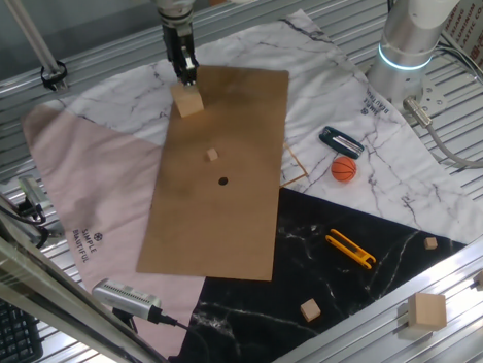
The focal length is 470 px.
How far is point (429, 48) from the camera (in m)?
1.04
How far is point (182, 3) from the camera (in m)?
0.91
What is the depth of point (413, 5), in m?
0.92
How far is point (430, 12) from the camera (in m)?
0.93
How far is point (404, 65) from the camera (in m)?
1.07
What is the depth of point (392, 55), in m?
1.06
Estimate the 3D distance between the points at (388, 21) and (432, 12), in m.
0.12
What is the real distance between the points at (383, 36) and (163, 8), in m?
0.48
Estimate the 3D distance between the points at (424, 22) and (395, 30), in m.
0.07
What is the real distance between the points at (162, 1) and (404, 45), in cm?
50.8
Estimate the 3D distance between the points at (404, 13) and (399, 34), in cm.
5.3
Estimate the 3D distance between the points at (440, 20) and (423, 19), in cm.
4.0
